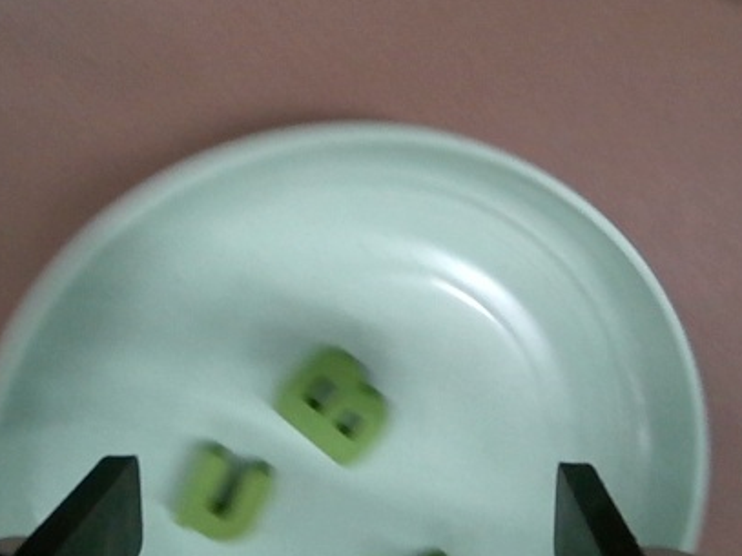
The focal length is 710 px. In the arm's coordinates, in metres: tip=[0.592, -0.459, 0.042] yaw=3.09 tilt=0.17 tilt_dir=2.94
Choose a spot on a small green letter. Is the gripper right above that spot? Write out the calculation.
Small green letter: at (329, 403)
Going straight down, the gripper lands at: (336, 436)
Gap right in the picture ≈ -0.002 m
Gap up in the picture ≈ 0.010 m
Picture right, in the arm's axes = (cos(yaw), sin(yaw)) = (cos(3.09), sin(3.09)) = (-0.999, 0.052)
Picture up, in the arm's axes = (-sin(yaw), cos(yaw)) = (-0.052, -0.999)
Move = gap right * picture right + gap up * picture up = -0.002 * (-0.999, 0.052) + 0.010 * (-0.052, -0.999) = (0.001, -0.010) m
Goal = tip + move = (0.592, -0.459) + (0.001, -0.010) = (0.593, -0.469) m
Length of the move = sqrt(0.001^2 + (-0.010)^2) = 0.010 m
Lined up (within 0.02 m)? 0.010 < 0.02, so yes
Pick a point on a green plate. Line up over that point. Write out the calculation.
Green plate: at (516, 338)
Going straight down, the gripper lands at: (336, 436)
Gap right in the picture ≈ 0.055 m
Gap up in the picture ≈ 0.024 m
Picture right, in the arm's axes = (cos(yaw), sin(yaw)) = (cos(3.09), sin(3.09)) = (-0.999, 0.052)
Picture up, in the arm's axes = (-sin(yaw), cos(yaw)) = (-0.052, -0.999)
Move = gap right * picture right + gap up * picture up = 0.055 * (-0.999, 0.052) + 0.024 * (-0.052, -0.999) = (-0.056, -0.021) m
Goal = tip + move = (0.592, -0.459) + (-0.056, -0.021) = (0.536, -0.480) m
Length of the move = sqrt((-0.056)^2 + (-0.021)^2) = 0.060 m
Lined up before the move (within 0.02 m)? 0.060 >= 0.02, so no
